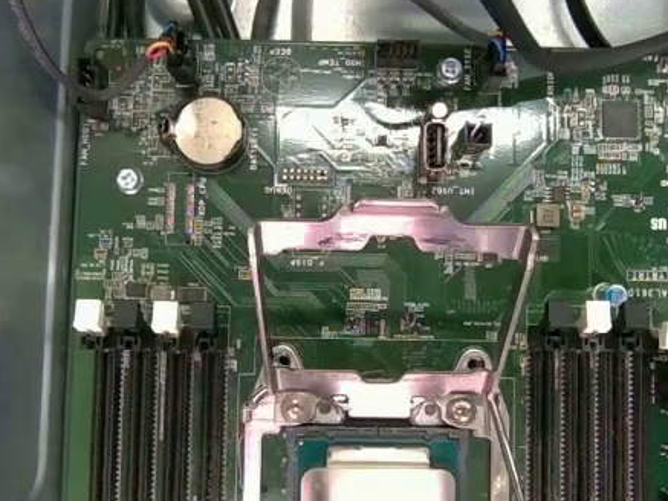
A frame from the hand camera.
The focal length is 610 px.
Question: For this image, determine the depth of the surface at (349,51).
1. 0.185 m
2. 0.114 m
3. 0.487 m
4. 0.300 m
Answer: 1. 0.185 m

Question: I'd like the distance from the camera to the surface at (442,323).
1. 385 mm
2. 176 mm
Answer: 2. 176 mm

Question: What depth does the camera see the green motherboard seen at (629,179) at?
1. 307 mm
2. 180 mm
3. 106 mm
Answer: 2. 180 mm

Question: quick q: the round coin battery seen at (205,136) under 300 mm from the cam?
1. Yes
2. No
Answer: 1. Yes

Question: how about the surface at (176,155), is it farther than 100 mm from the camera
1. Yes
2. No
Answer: 1. Yes

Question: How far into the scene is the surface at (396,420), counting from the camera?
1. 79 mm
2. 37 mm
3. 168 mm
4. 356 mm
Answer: 3. 168 mm

